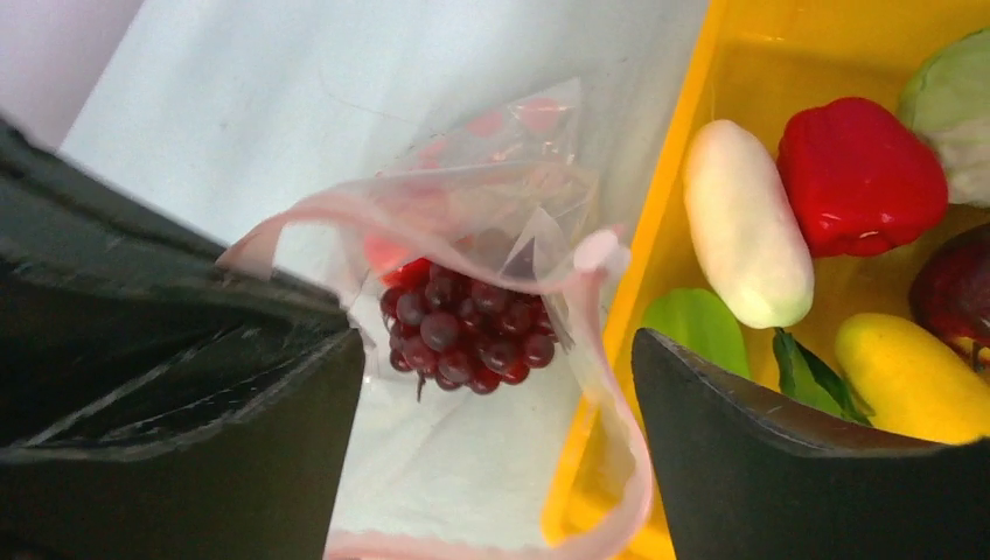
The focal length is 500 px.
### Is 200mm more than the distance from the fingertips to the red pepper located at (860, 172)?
Nope.

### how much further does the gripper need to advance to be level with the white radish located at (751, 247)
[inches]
4.4in.

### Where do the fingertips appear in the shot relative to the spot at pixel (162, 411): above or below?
Above.

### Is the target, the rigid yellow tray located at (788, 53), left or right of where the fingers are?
Right.

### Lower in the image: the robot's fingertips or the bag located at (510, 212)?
The robot's fingertips.

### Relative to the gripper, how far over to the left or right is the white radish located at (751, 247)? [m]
Right: 0.143m.

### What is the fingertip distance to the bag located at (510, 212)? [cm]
23.2cm.

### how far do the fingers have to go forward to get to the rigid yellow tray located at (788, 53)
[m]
0.258m.

